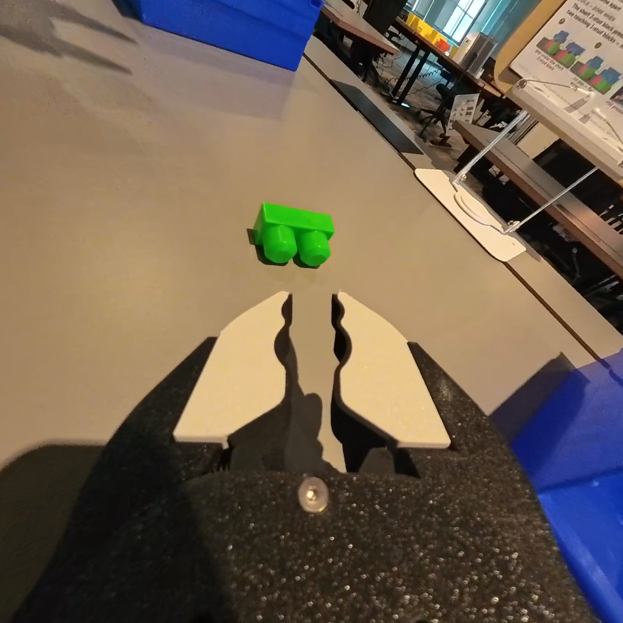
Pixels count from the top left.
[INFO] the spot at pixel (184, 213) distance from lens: 21.2 cm
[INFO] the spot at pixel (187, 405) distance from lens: 6.9 cm
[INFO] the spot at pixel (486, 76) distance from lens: 341.4 cm
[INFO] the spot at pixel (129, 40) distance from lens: 32.0 cm
